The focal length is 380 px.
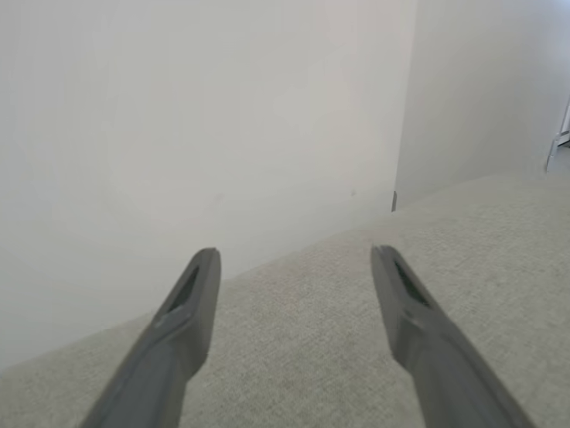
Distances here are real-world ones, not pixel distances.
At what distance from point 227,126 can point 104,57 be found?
0.436ft

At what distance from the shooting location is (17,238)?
31.1 centimetres

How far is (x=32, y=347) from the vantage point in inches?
13.46

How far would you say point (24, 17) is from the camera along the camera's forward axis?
26.7cm

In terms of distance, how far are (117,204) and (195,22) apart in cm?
18.3

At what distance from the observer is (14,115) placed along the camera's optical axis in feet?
0.931

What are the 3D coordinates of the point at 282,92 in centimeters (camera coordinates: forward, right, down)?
(43.5, -0.3, -14.1)

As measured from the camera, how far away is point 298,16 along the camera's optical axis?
415 millimetres

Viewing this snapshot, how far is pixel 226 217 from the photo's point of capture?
1.434ft

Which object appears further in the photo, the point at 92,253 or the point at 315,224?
the point at 315,224

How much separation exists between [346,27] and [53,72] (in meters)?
0.337

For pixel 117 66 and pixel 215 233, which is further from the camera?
pixel 215 233

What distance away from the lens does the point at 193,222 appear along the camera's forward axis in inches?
16.21

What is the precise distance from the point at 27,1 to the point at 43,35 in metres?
0.024

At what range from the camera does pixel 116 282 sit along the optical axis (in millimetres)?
375

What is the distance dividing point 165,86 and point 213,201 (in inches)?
5.13

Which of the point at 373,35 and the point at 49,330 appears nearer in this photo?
the point at 49,330

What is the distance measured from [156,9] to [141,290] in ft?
0.877

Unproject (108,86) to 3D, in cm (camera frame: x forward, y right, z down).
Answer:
(31.8, -14.8, -10.8)

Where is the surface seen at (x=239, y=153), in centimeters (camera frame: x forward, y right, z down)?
(42.2, -5.1, -6.8)

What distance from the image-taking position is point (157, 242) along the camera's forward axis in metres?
0.391
